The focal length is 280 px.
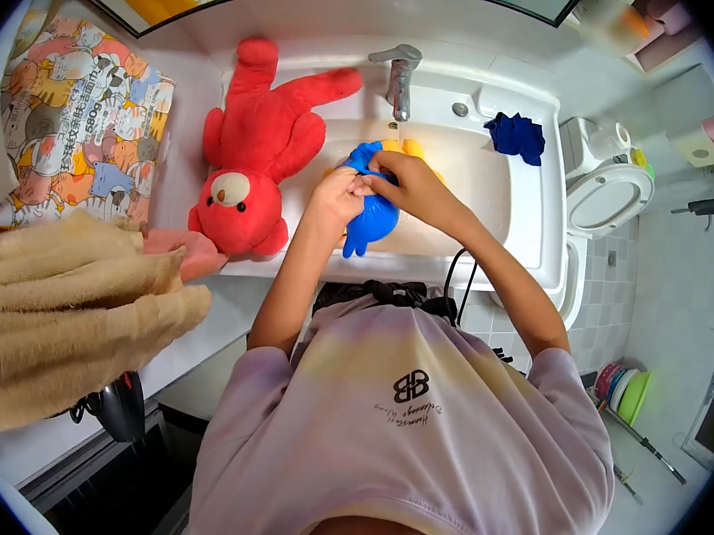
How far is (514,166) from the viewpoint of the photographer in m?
0.51

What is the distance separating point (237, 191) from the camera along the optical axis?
42.4 centimetres

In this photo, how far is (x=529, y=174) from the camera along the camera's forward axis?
0.51 metres

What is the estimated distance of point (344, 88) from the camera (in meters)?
0.46

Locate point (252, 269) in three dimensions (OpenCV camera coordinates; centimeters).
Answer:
(-21.1, 0.5, 52.7)

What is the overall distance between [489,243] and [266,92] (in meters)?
0.46

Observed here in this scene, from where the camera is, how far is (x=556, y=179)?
1.561 feet

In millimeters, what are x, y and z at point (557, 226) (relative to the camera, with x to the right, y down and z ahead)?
(448, -88, 487)

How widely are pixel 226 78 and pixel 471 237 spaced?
0.61 metres

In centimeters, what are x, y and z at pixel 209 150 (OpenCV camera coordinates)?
(-29.5, -23.4, 45.8)

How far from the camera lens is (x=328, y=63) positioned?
44.7 cm

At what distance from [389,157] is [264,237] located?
11.82 inches

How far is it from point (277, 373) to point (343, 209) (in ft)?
0.63

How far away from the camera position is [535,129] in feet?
1.59

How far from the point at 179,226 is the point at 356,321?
38.6 cm

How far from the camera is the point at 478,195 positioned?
0.58m

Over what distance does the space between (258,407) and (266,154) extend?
1.369ft

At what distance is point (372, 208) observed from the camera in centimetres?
33.5
